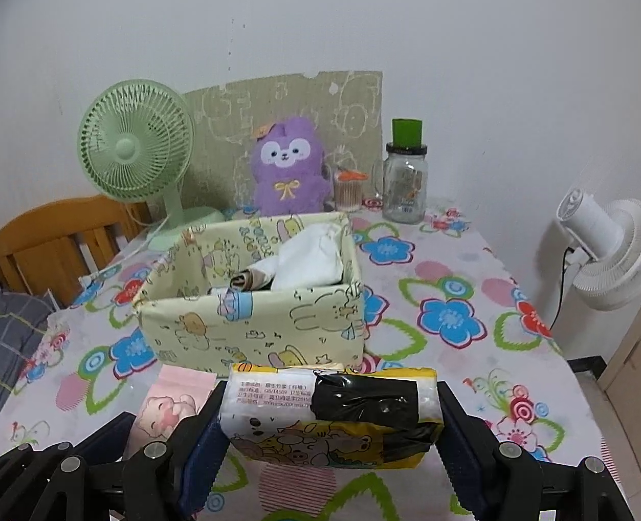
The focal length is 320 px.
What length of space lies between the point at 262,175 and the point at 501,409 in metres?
0.518

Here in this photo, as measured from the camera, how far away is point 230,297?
23.1 centimetres

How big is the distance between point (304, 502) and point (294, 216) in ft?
0.947

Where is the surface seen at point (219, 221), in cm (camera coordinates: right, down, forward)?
(-20.4, -8.2, 61.2)

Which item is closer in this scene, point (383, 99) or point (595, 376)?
point (383, 99)

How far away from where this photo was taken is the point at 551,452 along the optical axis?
0.173 m

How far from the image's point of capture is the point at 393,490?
177 mm

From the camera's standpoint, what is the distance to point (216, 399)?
9.6 cm

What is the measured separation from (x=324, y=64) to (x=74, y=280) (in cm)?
93.2

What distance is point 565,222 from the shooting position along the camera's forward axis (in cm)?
52.7

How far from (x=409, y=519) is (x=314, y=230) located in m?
0.284

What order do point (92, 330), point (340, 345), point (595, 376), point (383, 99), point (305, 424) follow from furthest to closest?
point (595, 376)
point (383, 99)
point (92, 330)
point (340, 345)
point (305, 424)

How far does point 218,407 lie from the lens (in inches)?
3.63

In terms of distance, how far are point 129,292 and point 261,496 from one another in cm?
39.1

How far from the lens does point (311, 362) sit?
265mm

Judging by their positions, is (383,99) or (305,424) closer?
(305,424)

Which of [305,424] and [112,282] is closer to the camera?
[305,424]

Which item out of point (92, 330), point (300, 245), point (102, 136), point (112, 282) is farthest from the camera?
point (112, 282)

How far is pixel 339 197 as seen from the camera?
0.611 metres

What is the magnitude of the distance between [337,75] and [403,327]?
50.6cm

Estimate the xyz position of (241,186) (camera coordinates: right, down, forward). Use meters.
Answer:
(-0.177, -0.171, 0.685)

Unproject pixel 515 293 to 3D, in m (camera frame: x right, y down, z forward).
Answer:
(0.263, 0.037, 0.366)

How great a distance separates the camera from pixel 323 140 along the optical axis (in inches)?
24.74
